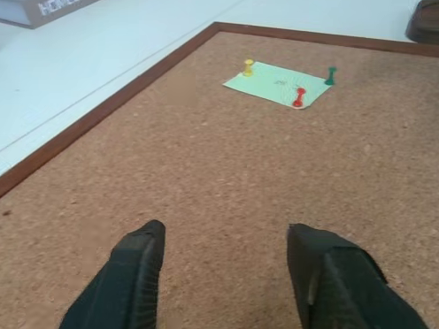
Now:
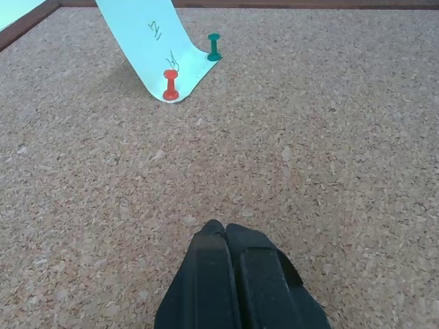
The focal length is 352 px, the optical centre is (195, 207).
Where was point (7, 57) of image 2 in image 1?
[186, 64]
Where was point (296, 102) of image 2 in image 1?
[380, 119]
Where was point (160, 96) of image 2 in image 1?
[290, 104]
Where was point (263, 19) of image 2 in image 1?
[370, 59]
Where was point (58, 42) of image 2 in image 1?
[220, 58]
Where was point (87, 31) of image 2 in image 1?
[240, 52]
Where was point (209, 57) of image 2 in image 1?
[326, 82]
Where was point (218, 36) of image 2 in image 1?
[335, 69]
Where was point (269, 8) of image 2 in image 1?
[377, 50]
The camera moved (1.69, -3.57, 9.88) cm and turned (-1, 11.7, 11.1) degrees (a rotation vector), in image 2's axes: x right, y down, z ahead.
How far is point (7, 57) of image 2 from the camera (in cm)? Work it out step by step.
Same point in image 1: (186, 64)
Lens distortion: small
With the camera's turn undone = (186, 64) rotated by (1, -11.7, -11.1) degrees = (83, 63)
Parallax in x = 83 - 7 = 76 px
Pixels from centre = 83 - 195 = -112 px
Depth = (focal length * move right - pixels from centre * move ahead) / parallax = (352 * 1.69 - (-112) * 9.88) / 76 = (594.88 - (-1106.56)) / 76 = 1701.44 / 76 = 22.4 cm
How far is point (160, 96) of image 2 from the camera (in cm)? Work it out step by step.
Same point in image 1: (290, 104)
Lens distortion: small
With the camera's turn undone = (290, 104) rotated by (1, -11.7, -11.1) degrees = (195, 91)
Parallax in x = 195 - 160 = 35 px
Pixels from centre = 195 - 195 = 0 px
Depth = (focal length * move right - pixels from centre * move ahead) / parallax = (352 * 1.69 - 0 * 9.88) / 35 = (594.88 - 0) / 35 = 594.88 / 35 = 17.0 cm
